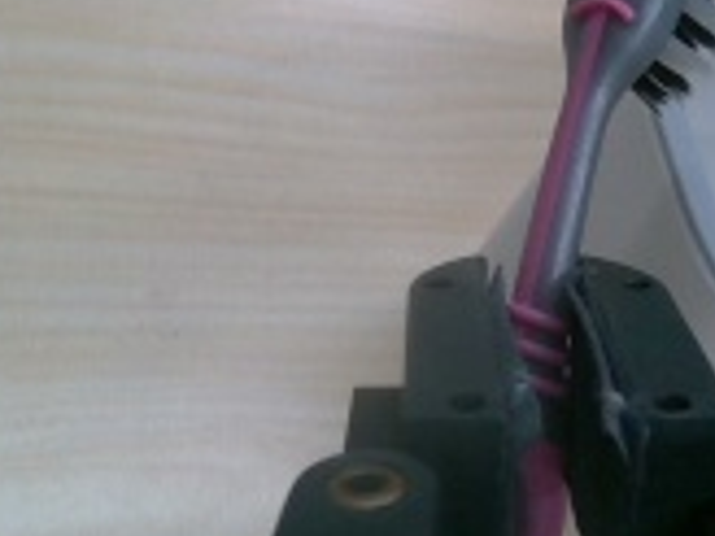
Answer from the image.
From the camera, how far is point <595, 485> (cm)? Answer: 8.5 centimetres
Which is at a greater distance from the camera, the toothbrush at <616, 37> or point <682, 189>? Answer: Point <682, 189>
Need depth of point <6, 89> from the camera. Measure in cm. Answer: 25.5 centimetres
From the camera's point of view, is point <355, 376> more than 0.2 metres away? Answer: Yep
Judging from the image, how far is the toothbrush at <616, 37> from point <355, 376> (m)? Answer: 0.151 metres
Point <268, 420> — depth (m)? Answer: 0.234 metres
